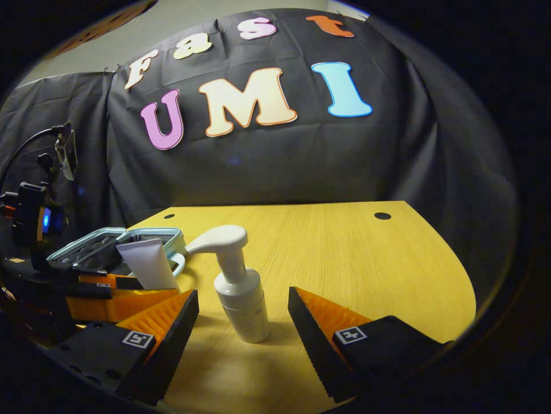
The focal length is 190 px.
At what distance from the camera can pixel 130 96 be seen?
2.080 ft

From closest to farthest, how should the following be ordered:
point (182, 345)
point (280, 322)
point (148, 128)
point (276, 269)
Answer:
point (182, 345) < point (280, 322) < point (276, 269) < point (148, 128)

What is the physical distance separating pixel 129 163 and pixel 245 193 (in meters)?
0.761

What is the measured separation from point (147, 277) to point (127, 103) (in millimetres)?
1187

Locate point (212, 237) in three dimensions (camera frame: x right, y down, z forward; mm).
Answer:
(-50, 28, 138)

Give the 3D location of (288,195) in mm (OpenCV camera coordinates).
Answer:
(55, -51, 730)

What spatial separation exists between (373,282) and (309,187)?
484mm

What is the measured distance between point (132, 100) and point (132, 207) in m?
0.792

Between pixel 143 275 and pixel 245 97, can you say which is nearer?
pixel 143 275

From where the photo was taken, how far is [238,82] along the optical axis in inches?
22.78

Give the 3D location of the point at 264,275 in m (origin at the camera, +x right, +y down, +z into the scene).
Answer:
(-0.017, 0.155, 0.346)

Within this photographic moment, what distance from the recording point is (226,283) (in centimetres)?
15.2

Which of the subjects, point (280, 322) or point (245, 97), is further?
point (245, 97)

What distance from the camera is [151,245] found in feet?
0.570

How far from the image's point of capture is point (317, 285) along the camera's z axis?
30.5cm

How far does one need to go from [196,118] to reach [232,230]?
2.435ft

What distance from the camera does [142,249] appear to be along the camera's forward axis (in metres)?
0.166

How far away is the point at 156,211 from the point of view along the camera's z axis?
2.952 ft

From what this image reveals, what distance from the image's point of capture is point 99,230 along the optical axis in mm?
457

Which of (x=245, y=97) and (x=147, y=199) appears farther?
(x=147, y=199)

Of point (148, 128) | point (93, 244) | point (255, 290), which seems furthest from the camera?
point (148, 128)

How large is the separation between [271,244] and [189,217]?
45.0 cm

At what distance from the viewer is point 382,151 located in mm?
581
